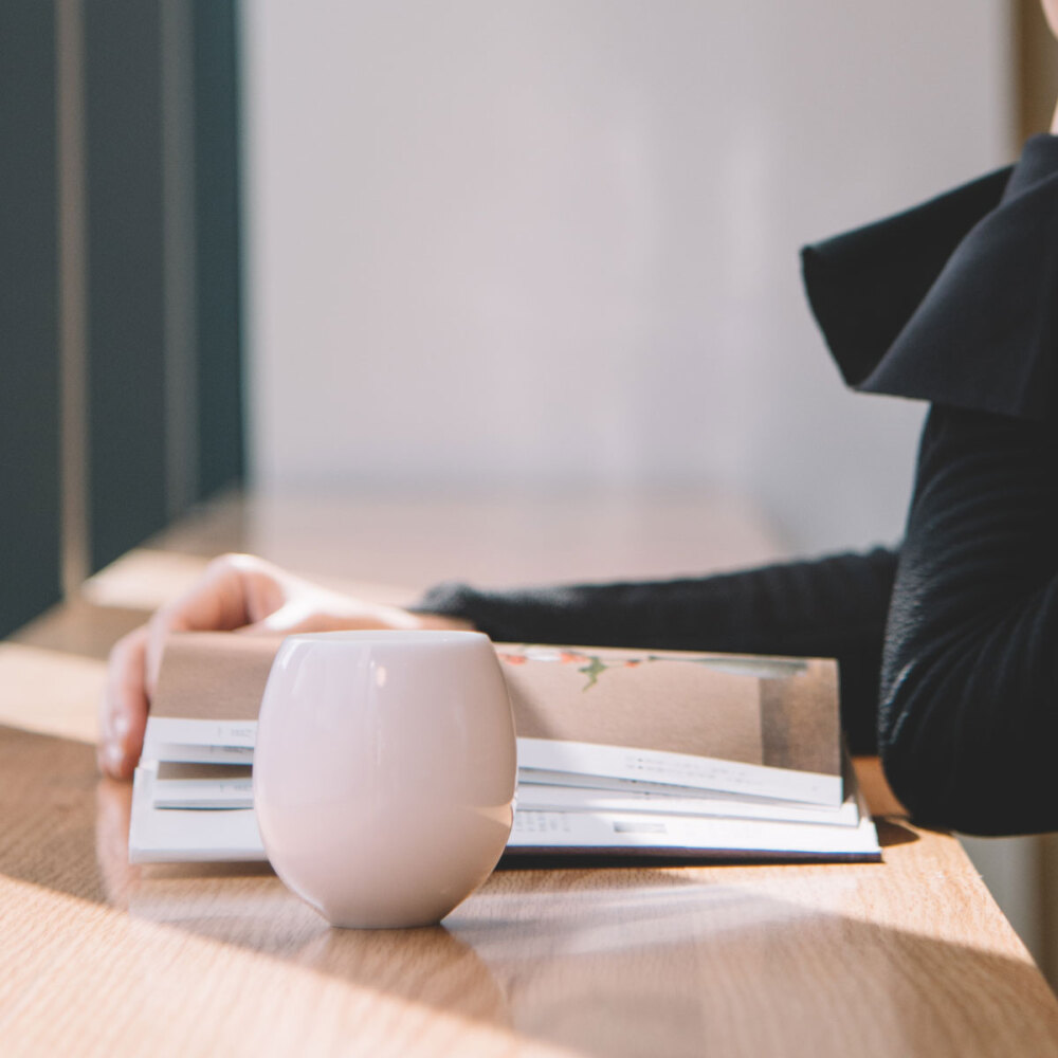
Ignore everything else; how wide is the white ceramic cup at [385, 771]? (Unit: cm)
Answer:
Looks like 8.0 cm.
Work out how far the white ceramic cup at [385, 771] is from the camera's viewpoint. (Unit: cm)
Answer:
The depth is 62.1 cm.
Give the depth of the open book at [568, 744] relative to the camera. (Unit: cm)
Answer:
It's 74.8 cm away.
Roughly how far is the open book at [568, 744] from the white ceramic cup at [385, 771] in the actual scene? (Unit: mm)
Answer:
Approximately 139 mm.
